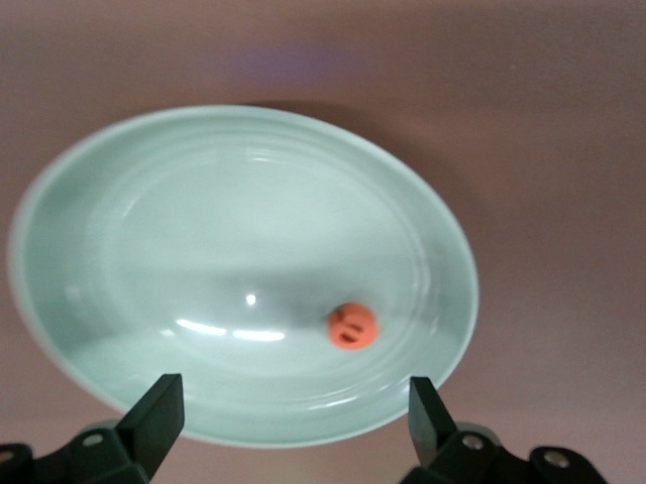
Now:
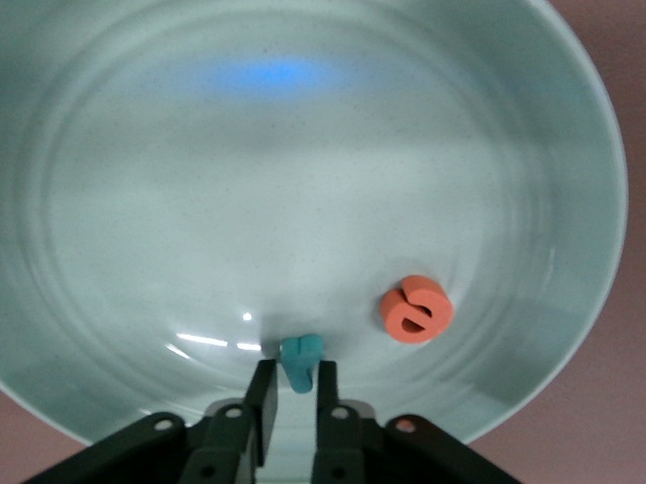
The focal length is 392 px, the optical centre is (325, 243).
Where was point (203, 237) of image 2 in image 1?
[201, 264]
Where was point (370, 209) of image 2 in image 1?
[320, 256]
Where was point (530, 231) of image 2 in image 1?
[431, 282]
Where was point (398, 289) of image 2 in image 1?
[340, 311]
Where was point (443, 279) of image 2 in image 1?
[373, 307]
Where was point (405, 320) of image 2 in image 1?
[343, 333]
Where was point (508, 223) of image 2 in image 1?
[417, 275]
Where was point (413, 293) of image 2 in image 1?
[349, 316]
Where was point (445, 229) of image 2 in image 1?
[373, 274]
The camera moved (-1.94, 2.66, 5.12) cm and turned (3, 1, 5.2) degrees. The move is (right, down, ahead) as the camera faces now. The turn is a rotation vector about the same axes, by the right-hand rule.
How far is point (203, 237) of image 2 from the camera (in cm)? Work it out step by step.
In image 1: (201, 264)
Lens distortion: small
With the camera's turn undone = (201, 264) rotated by (-3, -1, -5.2) degrees = (196, 296)
Shift in y = 296 - 237 = 59 px
Pixels from centre = 296 - 243 = 53 px
Depth = (focal length * move down - pixels from centre * move ahead) / shift = (392 * 2.66 - 53 * 5.12) / 59 = (1042.72 - 271.36) / 59 = 771.36 / 59 = 13.1 cm
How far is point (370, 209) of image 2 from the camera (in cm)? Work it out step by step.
In image 1: (320, 256)
Lens distortion: small
With the camera's turn undone = (320, 256) rotated by (-3, -1, -5.2) degrees = (315, 277)
Shift in y = 277 - 209 = 68 px
Pixels from centre = 277 - 243 = 34 px
Depth = (focal length * move down - pixels from centre * move ahead) / shift = (392 * 2.66 - 34 * 5.12) / 68 = (1042.72 - 174.08) / 68 = 868.64 / 68 = 12.8 cm
